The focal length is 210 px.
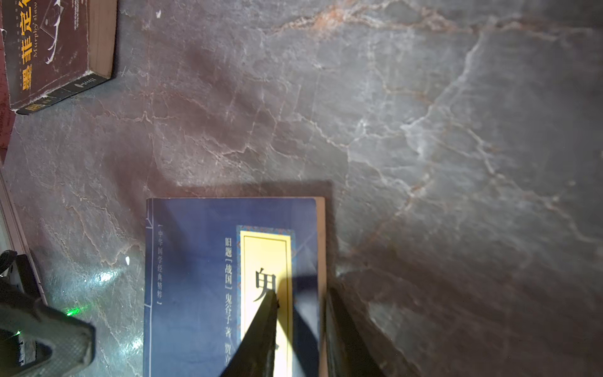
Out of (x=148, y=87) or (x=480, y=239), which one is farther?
(x=148, y=87)

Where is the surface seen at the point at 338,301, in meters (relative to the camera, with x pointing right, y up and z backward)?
(0.017, -0.045, -0.087)

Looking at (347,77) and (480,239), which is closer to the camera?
(480,239)

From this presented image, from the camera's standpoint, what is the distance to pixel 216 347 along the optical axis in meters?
0.114

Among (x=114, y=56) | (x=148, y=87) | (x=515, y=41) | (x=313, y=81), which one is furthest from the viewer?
(x=114, y=56)

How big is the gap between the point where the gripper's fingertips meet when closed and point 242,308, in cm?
3.1

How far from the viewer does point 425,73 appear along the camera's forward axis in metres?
0.082

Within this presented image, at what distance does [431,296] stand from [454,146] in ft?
0.174

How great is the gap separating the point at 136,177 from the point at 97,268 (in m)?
0.097

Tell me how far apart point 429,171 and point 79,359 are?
0.161 meters

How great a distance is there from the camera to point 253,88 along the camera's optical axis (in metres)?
0.120

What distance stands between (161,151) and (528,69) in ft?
0.644

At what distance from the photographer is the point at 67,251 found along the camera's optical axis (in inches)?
8.68

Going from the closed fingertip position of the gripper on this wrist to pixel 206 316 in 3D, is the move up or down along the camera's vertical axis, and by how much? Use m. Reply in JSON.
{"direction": "down", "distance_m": 0.018}

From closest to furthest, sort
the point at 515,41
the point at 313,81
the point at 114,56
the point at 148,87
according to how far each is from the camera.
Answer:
1. the point at 515,41
2. the point at 313,81
3. the point at 148,87
4. the point at 114,56

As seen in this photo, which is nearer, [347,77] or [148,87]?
[347,77]

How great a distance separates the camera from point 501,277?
2.81 inches

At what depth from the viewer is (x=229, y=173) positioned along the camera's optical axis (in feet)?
0.414

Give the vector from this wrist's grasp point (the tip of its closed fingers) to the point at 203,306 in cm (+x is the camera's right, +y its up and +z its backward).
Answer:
(-5.3, -1.3, -2.3)

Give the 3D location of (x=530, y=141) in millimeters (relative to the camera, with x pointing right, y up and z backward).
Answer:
(76, 13, -69)

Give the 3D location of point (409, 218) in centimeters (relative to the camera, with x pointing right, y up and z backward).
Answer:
(4.4, -1.3, -8.4)

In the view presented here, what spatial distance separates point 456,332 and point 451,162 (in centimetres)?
5.8

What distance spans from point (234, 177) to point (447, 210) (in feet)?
0.343

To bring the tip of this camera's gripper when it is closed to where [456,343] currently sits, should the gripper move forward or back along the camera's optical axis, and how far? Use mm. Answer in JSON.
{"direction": "back", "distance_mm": 19}

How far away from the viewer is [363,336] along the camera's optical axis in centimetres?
9.0

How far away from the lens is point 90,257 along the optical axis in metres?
0.199

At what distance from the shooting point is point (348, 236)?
94 millimetres
